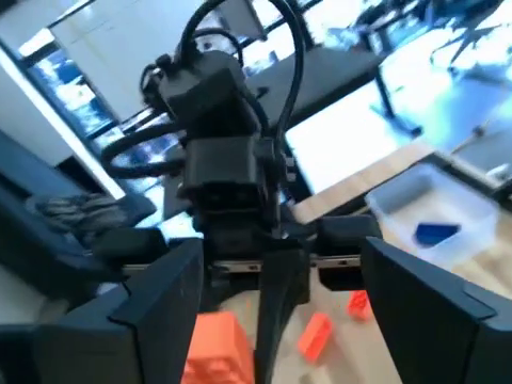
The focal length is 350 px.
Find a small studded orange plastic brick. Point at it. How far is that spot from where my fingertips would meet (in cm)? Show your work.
Where the fingertips would meet: at (286, 251), depth ≈ 10.9 cm
Small studded orange plastic brick: at (314, 339), depth ≈ 51.5 cm
Forward = object depth - fingertip depth = 51.5 - 10.9 = 40.6 cm
Right of the fingertips ≈ 8.0 cm
Down from the fingertips ≈ 20.1 cm
Total distance = √(forward² + right² + down²) = √(40.6² + 8.0² + 20.1²) = 46.0 cm
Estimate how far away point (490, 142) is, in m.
2.02
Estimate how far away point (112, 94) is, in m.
3.13
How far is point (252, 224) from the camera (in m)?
0.23
